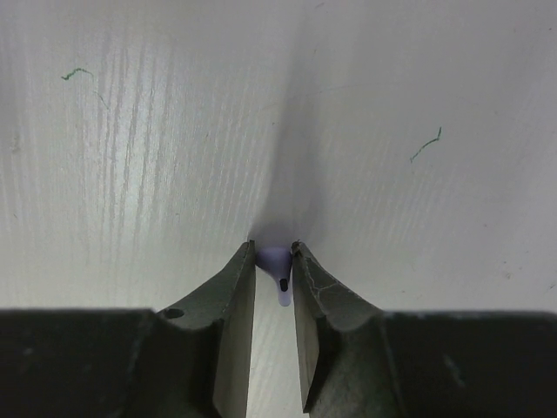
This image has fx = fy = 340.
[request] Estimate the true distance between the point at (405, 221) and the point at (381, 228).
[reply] Approximately 0.4 inches.
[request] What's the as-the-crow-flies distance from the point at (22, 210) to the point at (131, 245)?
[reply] Approximately 1.8 inches.
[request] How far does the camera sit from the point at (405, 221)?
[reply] Approximately 5.9 inches.
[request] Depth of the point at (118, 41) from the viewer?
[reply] Approximately 4.6 inches.
